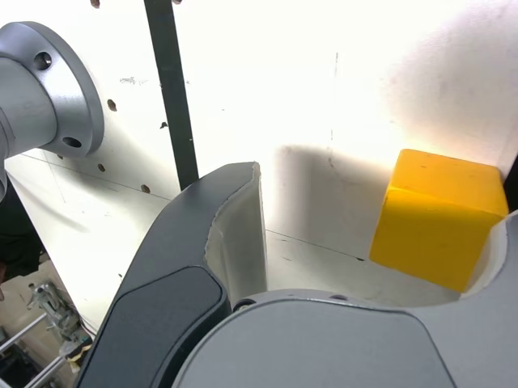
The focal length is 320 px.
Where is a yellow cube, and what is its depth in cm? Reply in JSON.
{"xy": [436, 217], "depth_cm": 11.8}
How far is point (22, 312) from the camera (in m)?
3.529
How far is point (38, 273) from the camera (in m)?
2.795
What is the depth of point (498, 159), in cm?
13.4
